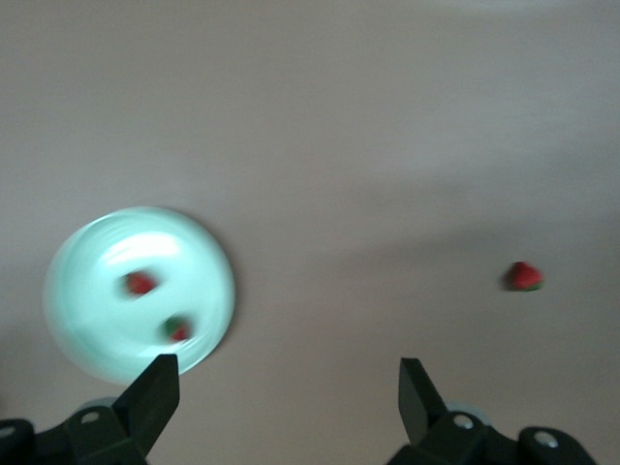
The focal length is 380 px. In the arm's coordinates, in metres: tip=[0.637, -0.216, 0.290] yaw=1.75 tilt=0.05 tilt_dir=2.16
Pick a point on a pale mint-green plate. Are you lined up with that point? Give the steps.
Pale mint-green plate: at (107, 329)
Going straight down, the gripper lands at: (293, 272)
Gap right in the picture ~ -0.222 m
Gap up in the picture ~ -0.062 m
Picture right, in the arm's axes = (cos(yaw), sin(yaw)) = (cos(1.75), sin(1.75)) = (-0.178, 0.984)
Picture up, in the arm's axes = (-sin(yaw), cos(yaw)) = (-0.984, -0.178)
Move = gap right * picture right + gap up * picture up = -0.222 * (-0.178, 0.984) + (-0.062) * (-0.984, -0.178) = (0.101, -0.207) m
New position = tip + move = (0.637, -0.216) + (0.101, -0.207) = (0.738, -0.423) m
Length of the move = sqrt(0.101**2 + (-0.207)**2) = 0.230 m
Lined up (within 0.02 m)? 0.230 >= 0.02, so no
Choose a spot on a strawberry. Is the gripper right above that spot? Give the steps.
Strawberry: at (526, 278)
Going straight down, the gripper lands at: (293, 272)
Gap right in the picture ~ 0.280 m
Gap up in the picture ~ -0.012 m
Picture right, in the arm's axes = (cos(yaw), sin(yaw)) = (cos(1.75), sin(1.75)) = (-0.178, 0.984)
Picture up, in the arm's axes = (-sin(yaw), cos(yaw)) = (-0.984, -0.178)
Move = gap right * picture right + gap up * picture up = 0.280 * (-0.178, 0.984) + (-0.012) * (-0.984, -0.178) = (-0.038, 0.278) m
New position = tip + move = (0.637, -0.216) + (-0.038, 0.278) = (0.599, 0.062) m
Length of the move = sqrt((-0.038)**2 + 0.278**2) = 0.281 m
Lined up (within 0.02 m)? 0.281 >= 0.02, so no
